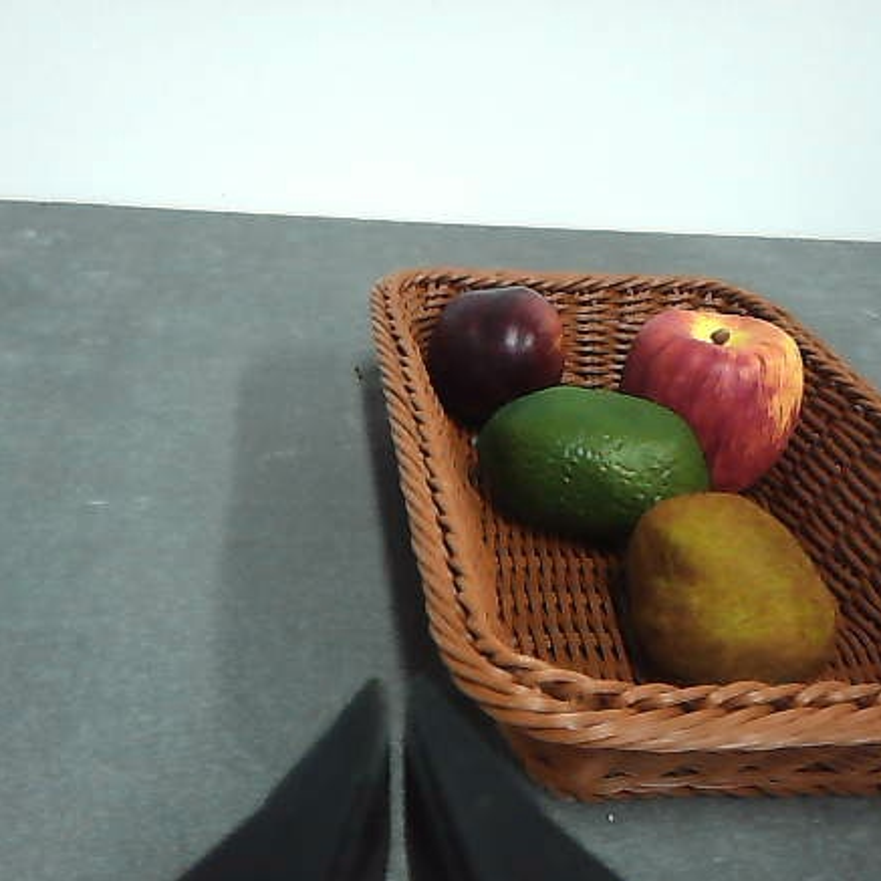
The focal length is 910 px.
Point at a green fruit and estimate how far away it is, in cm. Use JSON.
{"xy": [589, 460], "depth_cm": 32.4}
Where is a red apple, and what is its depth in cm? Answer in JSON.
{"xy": [714, 384], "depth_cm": 34.9}
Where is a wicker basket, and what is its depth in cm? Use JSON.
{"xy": [686, 710], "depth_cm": 22.3}
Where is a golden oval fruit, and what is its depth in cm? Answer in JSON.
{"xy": [726, 589], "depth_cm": 27.0}
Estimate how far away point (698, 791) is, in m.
0.266
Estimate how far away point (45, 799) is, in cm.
24.9
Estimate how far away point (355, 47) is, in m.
0.646
